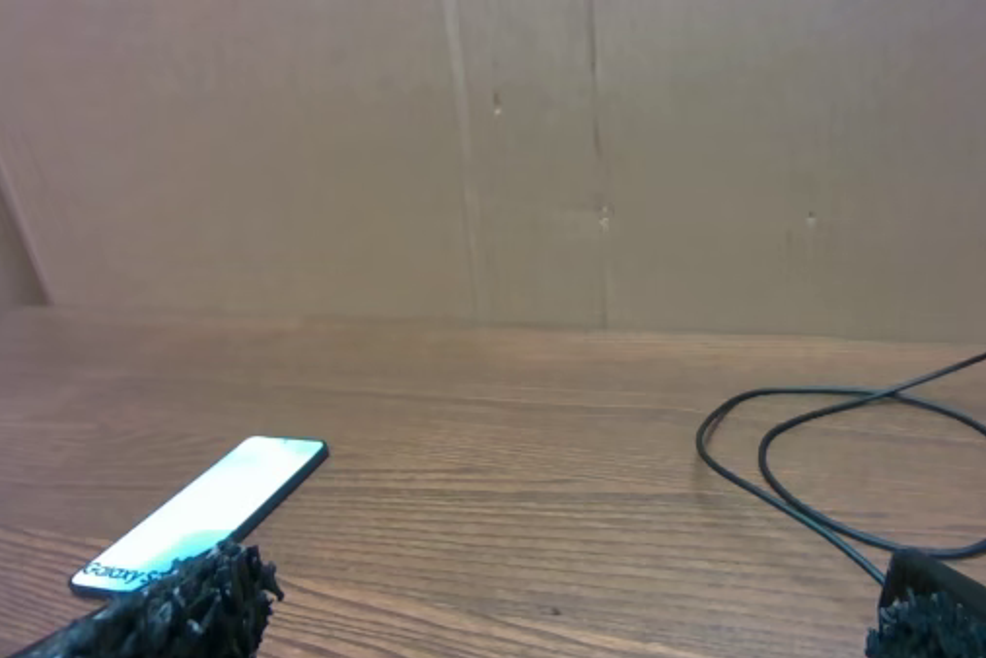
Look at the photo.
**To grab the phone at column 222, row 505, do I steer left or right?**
left

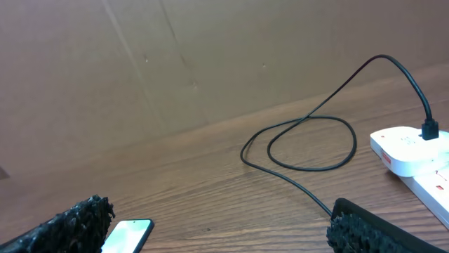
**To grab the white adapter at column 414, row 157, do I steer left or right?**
right

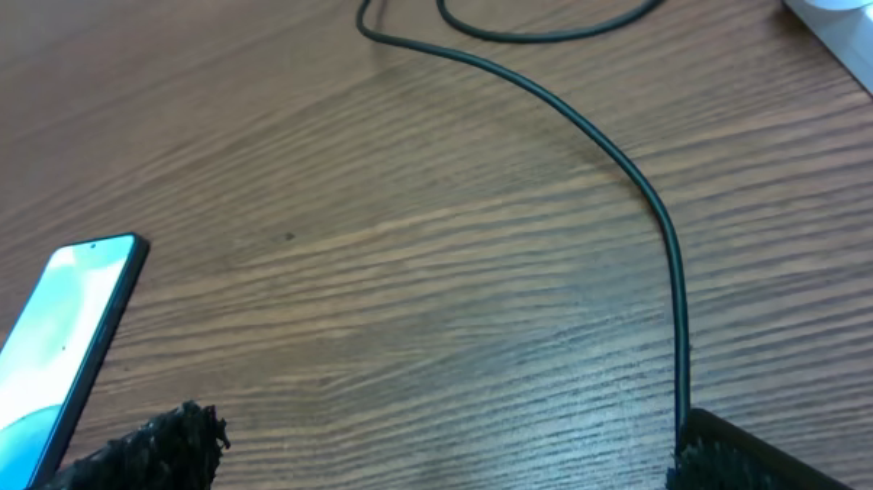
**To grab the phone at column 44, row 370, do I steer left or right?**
left

